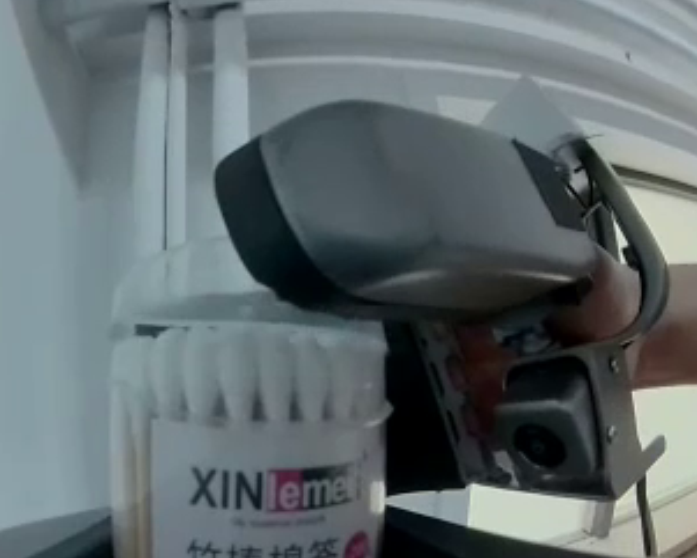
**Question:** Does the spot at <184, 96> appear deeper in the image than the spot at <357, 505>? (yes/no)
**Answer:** yes

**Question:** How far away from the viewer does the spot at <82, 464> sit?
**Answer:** ~72.0 centimeters

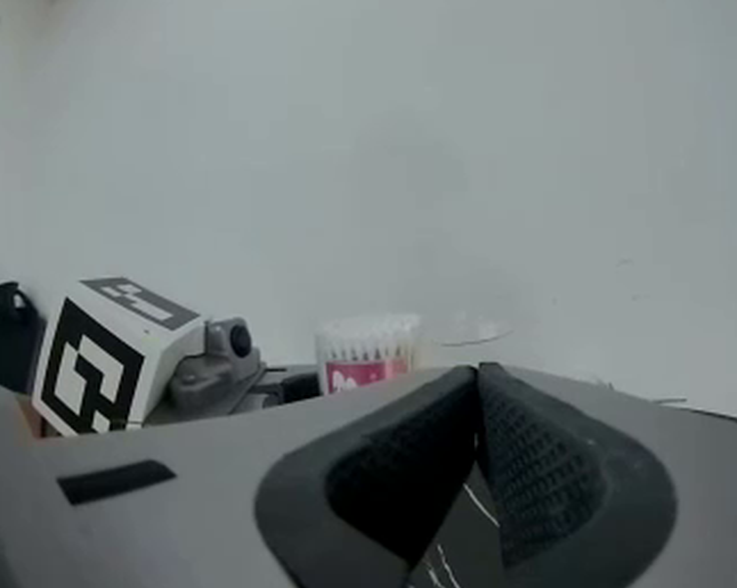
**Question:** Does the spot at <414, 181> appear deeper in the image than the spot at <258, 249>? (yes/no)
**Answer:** no

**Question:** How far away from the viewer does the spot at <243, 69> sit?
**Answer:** ~85.1 centimeters

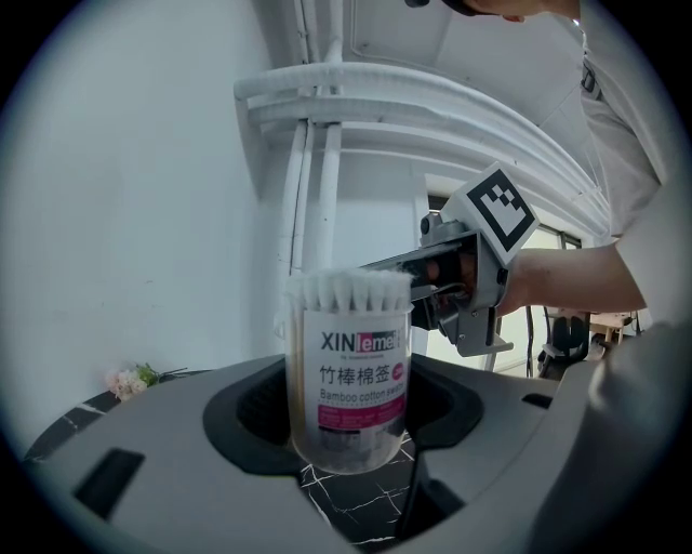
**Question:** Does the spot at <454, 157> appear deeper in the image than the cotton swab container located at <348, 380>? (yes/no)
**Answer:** yes

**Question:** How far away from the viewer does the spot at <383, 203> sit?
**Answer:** ~104.8 centimeters

